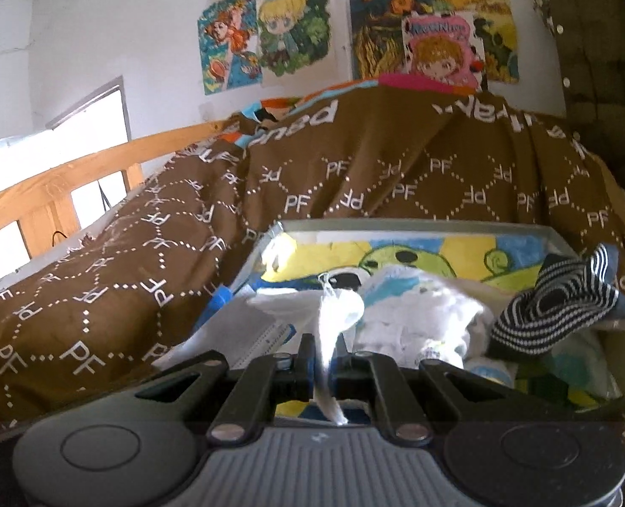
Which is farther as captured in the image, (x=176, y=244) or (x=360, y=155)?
(x=360, y=155)

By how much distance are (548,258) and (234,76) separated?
111.1 cm

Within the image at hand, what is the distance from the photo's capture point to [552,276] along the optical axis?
180mm

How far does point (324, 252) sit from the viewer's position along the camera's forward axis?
369 millimetres

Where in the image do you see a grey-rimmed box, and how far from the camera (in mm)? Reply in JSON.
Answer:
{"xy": [401, 226], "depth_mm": 362}

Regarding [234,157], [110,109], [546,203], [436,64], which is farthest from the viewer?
[110,109]

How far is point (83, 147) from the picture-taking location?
1364 mm

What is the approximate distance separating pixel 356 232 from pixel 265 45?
0.889 meters

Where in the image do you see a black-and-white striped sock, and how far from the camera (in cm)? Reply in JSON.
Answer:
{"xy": [558, 310], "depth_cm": 13.2}

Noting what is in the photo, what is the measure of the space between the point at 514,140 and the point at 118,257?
580 mm

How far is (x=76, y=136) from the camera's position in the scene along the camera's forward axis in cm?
134.9

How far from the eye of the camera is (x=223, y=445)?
0.050 meters

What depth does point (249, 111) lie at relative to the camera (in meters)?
0.826

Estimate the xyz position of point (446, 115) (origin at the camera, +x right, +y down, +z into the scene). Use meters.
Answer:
(0.218, -0.231, 0.450)

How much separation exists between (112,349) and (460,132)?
0.535 metres

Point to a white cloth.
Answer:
[338, 310]

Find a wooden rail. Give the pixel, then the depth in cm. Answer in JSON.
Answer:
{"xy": [63, 182], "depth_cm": 40.8}

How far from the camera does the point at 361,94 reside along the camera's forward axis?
1.738ft

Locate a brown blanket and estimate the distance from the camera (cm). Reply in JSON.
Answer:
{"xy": [126, 267], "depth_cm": 28.4}

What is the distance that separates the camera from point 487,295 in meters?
0.213

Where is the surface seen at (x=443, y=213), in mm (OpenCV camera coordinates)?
(168, -52, 379)

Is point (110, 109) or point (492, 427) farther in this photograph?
point (110, 109)
